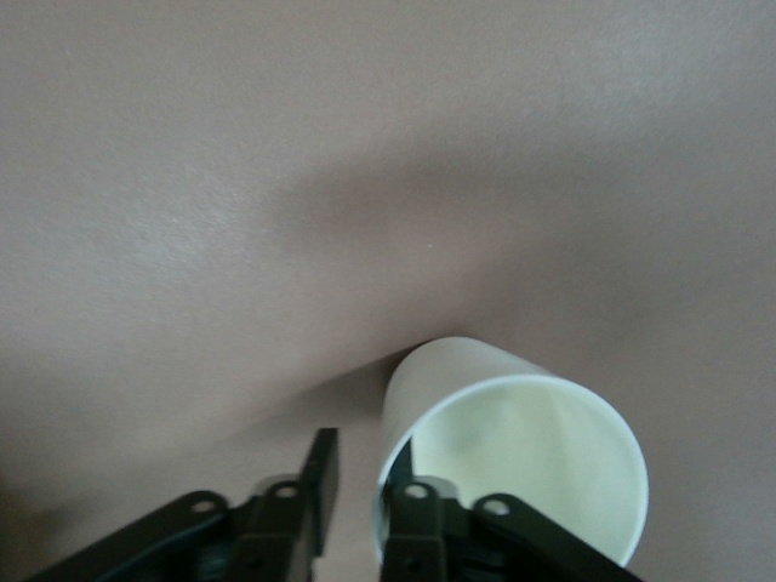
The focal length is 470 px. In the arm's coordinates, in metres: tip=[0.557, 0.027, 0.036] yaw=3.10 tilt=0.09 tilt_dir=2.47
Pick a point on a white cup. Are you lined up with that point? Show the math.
White cup: at (494, 424)
Spot straight below the gripper: (361, 424)
Gap right in the picture ≈ 0.058 m
Gap up in the picture ≈ -0.003 m
Picture right, in the arm's axes = (cos(yaw), sin(yaw)) = (cos(3.10), sin(3.10)) = (-0.999, 0.042)
Picture up, in the arm's axes = (-sin(yaw), cos(yaw)) = (-0.042, -0.999)
Move = gap right × picture right + gap up × picture up = 0.058 × (-0.999, 0.042) + (-0.003) × (-0.042, -0.999) = (-0.058, 0.005) m
Goal = tip + move = (0.557, 0.027) + (-0.058, 0.005) = (0.499, 0.032) m
Distance to move = √((-0.058)² + 0.005²) = 0.058 m
Lined up (within 0.02 m)? 0.058 ≥ 0.02, so no
